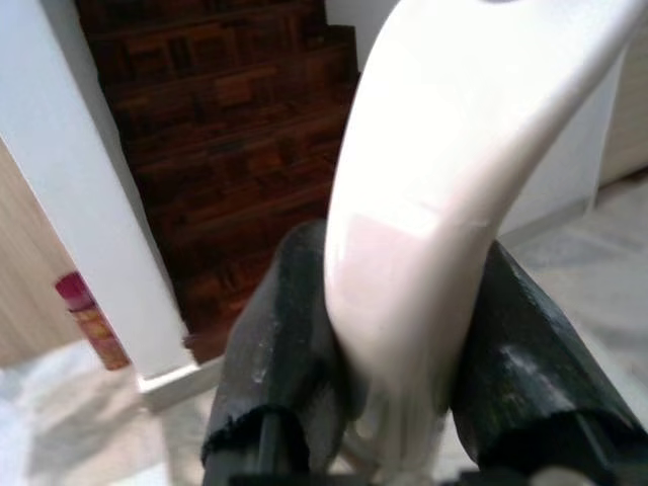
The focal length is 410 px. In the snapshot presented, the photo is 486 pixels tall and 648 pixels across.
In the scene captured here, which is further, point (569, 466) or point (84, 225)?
point (84, 225)

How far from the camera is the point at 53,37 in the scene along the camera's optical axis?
0.66m

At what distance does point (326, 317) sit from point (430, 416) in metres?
0.03

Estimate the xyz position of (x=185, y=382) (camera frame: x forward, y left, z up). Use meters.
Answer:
(1.011, 0.348, -0.363)

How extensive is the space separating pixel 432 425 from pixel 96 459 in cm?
112.9

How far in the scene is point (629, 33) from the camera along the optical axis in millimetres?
67

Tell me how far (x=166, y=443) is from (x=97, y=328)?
1.214 feet

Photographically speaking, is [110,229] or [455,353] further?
[110,229]

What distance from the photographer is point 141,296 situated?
35.23 inches

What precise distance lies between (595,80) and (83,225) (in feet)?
2.99

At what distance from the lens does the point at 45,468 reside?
93.6cm

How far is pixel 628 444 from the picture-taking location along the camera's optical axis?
74 mm

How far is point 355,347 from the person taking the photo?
0.06 meters

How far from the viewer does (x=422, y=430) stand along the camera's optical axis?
0.224 ft

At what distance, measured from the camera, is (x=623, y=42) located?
0.07 m

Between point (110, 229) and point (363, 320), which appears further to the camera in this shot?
point (110, 229)

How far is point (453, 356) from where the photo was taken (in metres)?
0.06

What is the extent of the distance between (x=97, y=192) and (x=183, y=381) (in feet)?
1.64

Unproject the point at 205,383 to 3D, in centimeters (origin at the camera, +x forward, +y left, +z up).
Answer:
(103.6, 30.7, -37.5)

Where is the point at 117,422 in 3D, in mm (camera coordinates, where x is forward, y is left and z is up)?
(1014, 519, -466)

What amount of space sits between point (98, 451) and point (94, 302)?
0.36 metres
